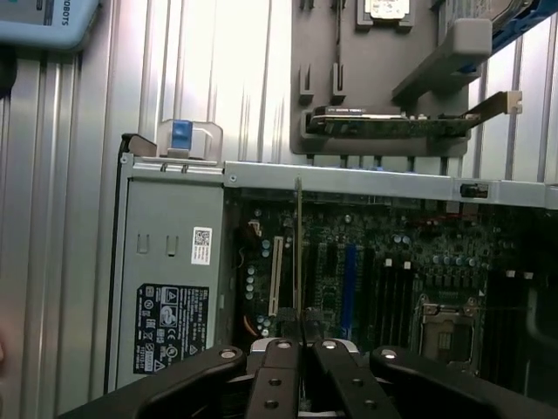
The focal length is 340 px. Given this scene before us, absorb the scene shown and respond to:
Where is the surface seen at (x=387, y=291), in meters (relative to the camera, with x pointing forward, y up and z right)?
(0.383, -0.087, 0.122)

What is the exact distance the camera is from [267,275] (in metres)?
0.383

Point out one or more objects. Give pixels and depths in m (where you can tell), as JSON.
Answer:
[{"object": "motherboard", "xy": [400, 261], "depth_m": 0.372}, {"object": "ram", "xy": [297, 253]}]

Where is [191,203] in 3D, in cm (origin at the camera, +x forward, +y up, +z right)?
(23.6, 0.7, -5.9)

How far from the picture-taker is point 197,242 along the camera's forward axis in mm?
237

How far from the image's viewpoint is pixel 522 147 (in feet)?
1.331

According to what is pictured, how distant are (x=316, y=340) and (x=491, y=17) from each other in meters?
0.325

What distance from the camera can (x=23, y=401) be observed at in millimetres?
398

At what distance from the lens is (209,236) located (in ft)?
0.778

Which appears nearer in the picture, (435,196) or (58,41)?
(435,196)

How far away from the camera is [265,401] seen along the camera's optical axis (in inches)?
2.98

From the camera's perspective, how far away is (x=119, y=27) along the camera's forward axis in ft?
1.303

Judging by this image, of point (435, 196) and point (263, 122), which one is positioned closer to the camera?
point (435, 196)

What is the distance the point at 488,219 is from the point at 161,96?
1.316 feet

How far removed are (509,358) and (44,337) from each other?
1.761ft

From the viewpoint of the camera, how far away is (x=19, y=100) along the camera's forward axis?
39.5cm

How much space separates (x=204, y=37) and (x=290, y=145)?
0.161 metres

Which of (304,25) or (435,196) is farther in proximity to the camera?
(304,25)
